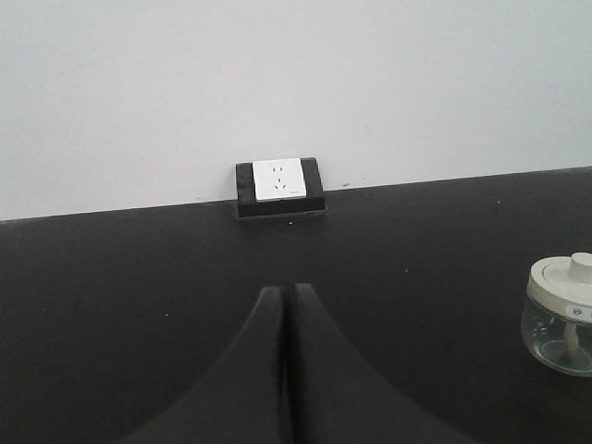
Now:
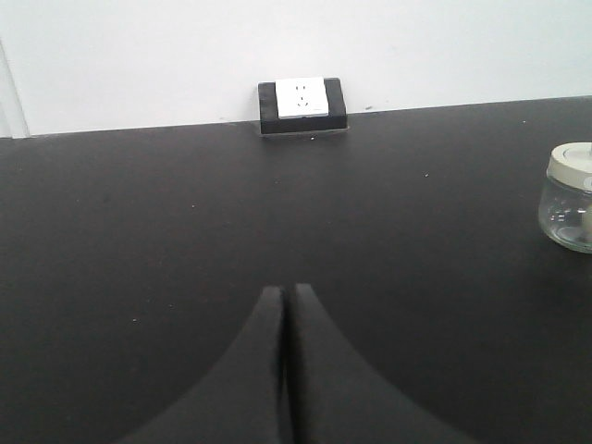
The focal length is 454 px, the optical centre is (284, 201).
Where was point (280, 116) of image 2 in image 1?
[258, 199]
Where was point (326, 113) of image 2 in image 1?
[303, 195]
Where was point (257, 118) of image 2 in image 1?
[235, 198]
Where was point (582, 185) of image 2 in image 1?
[563, 312]
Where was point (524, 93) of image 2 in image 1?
[496, 168]
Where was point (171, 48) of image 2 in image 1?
[147, 132]
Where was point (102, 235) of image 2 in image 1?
[69, 356]
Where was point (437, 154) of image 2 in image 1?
[416, 242]
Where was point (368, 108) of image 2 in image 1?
[345, 185]
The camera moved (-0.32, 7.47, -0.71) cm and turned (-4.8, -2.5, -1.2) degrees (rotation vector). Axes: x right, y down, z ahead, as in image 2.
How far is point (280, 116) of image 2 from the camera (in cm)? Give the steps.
Same point in image 1: (258, 199)
Lens distortion: small
With the camera's turn undone = (258, 199) rotated by (4.8, 2.5, 1.2) degrees = (278, 161)
Disparity in y = 161 - 116 = 45 px
Pixels from centre = 161 - 201 = -40 px
Depth = (focal length × move down - pixels from centre × move ahead) / disparity = (454 × 7.47 - (-40) × (-0.71)) / 45 = (3391.38 - 28.4) / 45 = 3362.98 / 45 = 74.7 cm
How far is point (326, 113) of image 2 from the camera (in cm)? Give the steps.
Same point in image 1: (303, 195)
Lens distortion: small
With the camera's turn undone = (303, 195) rotated by (4.8, 2.5, 1.2) degrees = (324, 157)
Disparity in y = 157 - 113 = 44 px
Pixels from centre = 157 - 201 = -44 px
Depth = (focal length × move down - pixels from centre × move ahead) / disparity = (454 × 7.47 - (-44) × (-0.71)) / 44 = (3391.38 - 31.24) / 44 = 3360.14 / 44 = 76.4 cm
